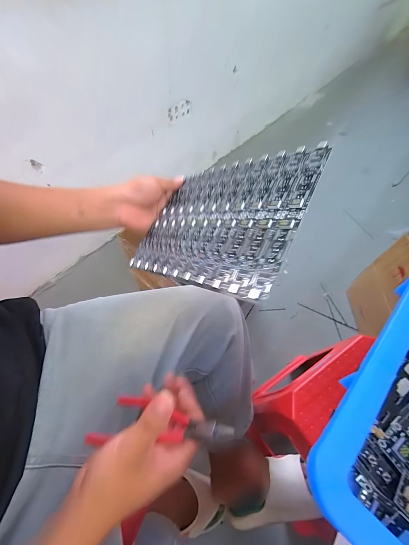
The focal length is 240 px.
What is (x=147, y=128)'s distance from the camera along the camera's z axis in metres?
1.110

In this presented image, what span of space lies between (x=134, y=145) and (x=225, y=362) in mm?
1149

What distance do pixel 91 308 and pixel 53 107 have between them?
1.146 meters

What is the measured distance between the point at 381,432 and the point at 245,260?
16.8 centimetres

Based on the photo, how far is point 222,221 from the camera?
0.957ft

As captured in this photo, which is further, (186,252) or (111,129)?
(111,129)

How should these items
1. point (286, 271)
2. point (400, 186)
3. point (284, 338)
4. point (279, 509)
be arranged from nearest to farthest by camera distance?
1. point (279, 509)
2. point (284, 338)
3. point (286, 271)
4. point (400, 186)

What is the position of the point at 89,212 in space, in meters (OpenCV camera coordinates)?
(-0.168, -0.087, 0.350)

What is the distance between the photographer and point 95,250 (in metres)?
1.251

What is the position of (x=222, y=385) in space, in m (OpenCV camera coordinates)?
(0.036, 0.229, 0.488)

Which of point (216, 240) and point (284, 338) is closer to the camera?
point (216, 240)

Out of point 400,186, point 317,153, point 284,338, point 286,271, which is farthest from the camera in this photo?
point 400,186

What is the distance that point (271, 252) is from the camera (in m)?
0.223

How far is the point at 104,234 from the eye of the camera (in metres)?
1.206

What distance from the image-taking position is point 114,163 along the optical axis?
4.202ft

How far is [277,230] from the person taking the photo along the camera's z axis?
23.2 cm

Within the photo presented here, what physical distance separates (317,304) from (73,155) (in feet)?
4.645

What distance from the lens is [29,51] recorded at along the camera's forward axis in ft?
3.035

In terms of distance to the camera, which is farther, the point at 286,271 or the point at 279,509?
the point at 286,271

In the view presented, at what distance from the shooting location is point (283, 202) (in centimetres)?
24.3

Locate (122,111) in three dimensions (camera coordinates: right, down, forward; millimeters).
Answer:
(-354, -699, 1043)

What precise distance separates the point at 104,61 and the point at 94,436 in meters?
1.213

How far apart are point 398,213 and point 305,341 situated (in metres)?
1.302
